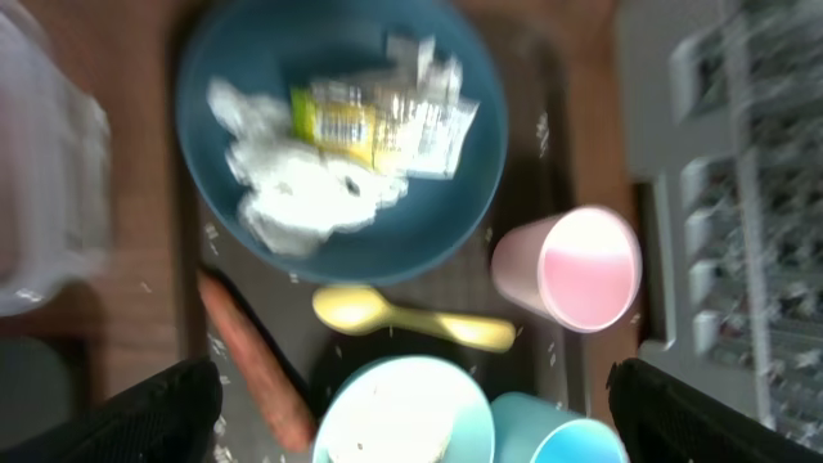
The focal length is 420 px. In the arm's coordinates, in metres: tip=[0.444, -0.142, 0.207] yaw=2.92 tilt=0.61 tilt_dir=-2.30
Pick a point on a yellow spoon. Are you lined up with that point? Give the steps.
Yellow spoon: at (352, 309)
Where the gripper would land if lowered straight down: (315, 299)
Offset right in the picture ≈ 0.025 m
Offset up in the picture ≈ -0.007 m
Picture right, in the arm's axes = (cos(yaw), sin(yaw)) = (cos(2.92), sin(2.92)) = (-0.976, 0.220)
Picture up, in the arm's axes = (-sin(yaw), cos(yaw)) = (-0.220, -0.976)
Move = offset right × picture right + offset up × picture up = 0.025 × (-0.976, 0.220) + (-0.007) × (-0.220, -0.976) = (-0.023, 0.012) m
Target = tip + move = (0.444, -0.142) + (-0.023, 0.012) = (0.421, -0.130) m
Length of the move = √((-0.023)² + 0.012²) = 0.026 m
Lined up (within 0.02 m)? 0.026 ≥ 0.02, so no
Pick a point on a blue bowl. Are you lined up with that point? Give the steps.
Blue bowl: at (266, 43)
Where the gripper would land if lowered straight down: (315, 299)
Offset right in the picture ≈ -0.038 m
Offset up in the picture ≈ 0.166 m
Picture right, in the arm's axes = (cos(yaw), sin(yaw)) = (cos(2.92), sin(2.92)) = (-0.976, 0.220)
Picture up, in the arm's axes = (-sin(yaw), cos(yaw)) = (-0.220, -0.976)
Move = offset right × picture right + offset up × picture up = -0.038 × (-0.976, 0.220) + 0.166 × (-0.220, -0.976) = (0.001, -0.170) m
Target = tip + move = (0.444, -0.142) + (0.001, -0.170) = (0.445, -0.312) m
Length of the move = √(0.001² + (-0.170)²) = 0.170 m
Lined up (within 0.02 m)? 0.170 ≥ 0.02, so no
